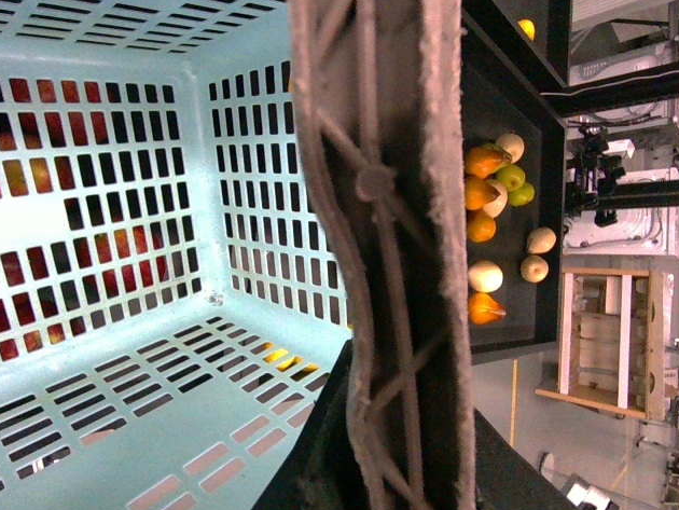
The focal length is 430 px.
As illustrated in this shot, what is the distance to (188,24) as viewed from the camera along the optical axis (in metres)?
0.245

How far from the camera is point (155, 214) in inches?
12.28

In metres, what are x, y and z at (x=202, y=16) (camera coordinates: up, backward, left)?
(0.131, -0.237, 0.076)

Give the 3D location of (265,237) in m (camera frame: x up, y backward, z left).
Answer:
(0.013, -0.321, 0.055)

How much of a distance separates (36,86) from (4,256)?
101 mm

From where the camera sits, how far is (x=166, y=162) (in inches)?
12.22

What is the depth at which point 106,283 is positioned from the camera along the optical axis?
0.294 metres

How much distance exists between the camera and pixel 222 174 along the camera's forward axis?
328 mm

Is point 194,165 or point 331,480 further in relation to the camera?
point 194,165

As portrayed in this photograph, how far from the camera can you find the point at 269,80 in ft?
0.899

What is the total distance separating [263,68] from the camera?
0.892 ft

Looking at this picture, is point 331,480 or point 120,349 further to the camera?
point 120,349

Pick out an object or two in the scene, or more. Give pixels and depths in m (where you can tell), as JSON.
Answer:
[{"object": "handle", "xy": [382, 212]}, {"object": "wooden crate", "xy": [603, 336]}, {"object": "basket", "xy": [209, 309], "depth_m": 0.350}]

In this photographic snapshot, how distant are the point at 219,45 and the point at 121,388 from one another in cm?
23.0

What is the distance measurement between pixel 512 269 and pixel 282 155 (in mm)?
1085

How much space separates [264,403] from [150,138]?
195 millimetres

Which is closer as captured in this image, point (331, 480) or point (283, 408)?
point (331, 480)

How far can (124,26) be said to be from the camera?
0.778ft
